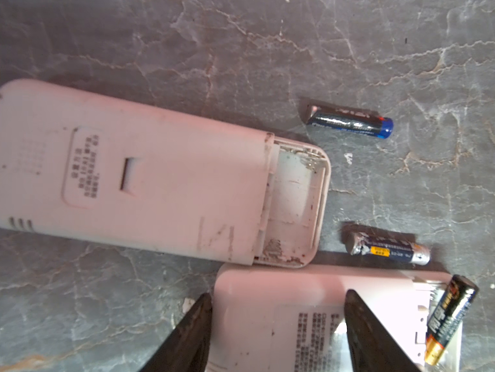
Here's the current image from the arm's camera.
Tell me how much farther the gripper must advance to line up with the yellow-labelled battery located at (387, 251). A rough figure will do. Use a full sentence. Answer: Projected onto the approach axis, the distance from the fingertips to the yellow-labelled battery located at (387, 251) comes to 2 centimetres.
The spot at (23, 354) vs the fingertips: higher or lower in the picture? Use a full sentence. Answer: In the picture, the spot at (23, 354) appears lower than the fingertips.
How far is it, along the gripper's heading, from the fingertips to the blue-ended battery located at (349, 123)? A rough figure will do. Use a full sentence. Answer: The remaining forward travel before the fingers are even with the blue-ended battery located at (349, 123) is 4 centimetres.
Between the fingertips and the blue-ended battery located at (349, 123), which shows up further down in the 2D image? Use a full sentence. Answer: In the 2D image, the fingertips appear further down.
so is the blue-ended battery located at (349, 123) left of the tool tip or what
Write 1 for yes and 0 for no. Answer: 0
